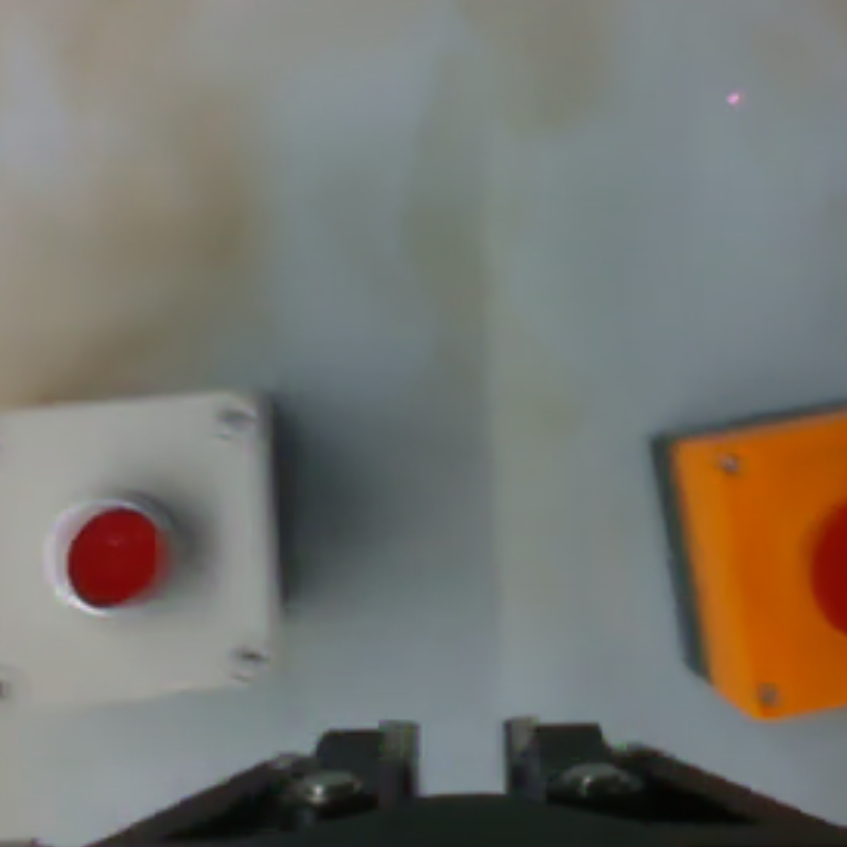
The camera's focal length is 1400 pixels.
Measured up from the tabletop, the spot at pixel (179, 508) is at 0.083 metres.
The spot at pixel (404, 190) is 0.000 metres above the tabletop.
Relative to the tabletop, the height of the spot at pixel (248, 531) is 0.082 metres.
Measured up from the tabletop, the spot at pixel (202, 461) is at 0.082 metres.
